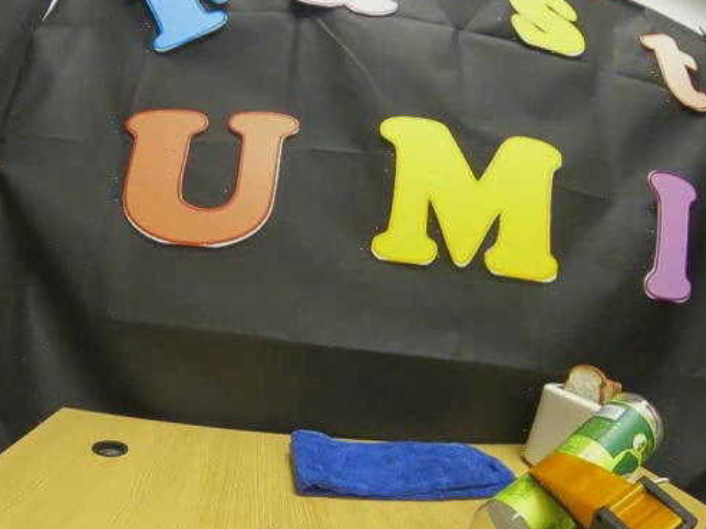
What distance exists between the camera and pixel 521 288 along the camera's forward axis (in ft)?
2.558

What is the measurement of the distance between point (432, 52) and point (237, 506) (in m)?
0.958

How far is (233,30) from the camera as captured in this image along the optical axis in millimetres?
848

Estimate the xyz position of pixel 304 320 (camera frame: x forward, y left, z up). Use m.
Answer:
(0.738, 0.078, -0.103)

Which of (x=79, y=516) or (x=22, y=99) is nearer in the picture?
(x=79, y=516)

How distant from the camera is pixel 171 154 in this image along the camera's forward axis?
775 mm

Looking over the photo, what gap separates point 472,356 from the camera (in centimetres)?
75.4

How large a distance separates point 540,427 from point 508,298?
254 mm

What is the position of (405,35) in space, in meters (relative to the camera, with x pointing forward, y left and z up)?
(0.854, -0.139, 0.549)

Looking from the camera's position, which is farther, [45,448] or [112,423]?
[112,423]

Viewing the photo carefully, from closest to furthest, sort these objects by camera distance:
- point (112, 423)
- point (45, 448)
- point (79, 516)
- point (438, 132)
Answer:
point (79, 516), point (45, 448), point (112, 423), point (438, 132)

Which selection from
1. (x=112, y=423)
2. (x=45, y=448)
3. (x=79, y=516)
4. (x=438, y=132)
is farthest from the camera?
(x=438, y=132)

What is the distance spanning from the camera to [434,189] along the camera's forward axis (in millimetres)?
793

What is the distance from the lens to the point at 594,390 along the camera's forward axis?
25.19 inches

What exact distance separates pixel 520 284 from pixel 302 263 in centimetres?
38.3

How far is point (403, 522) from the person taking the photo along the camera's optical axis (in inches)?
18.11

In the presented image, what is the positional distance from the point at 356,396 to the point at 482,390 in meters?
0.226

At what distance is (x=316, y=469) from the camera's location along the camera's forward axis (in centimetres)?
52.8

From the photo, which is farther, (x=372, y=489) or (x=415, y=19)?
(x=415, y=19)

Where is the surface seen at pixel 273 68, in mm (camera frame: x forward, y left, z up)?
(839, 131, 453)

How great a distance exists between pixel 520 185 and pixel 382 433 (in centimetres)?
56.0

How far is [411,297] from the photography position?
30.02 inches

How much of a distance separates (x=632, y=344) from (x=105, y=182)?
1.055m
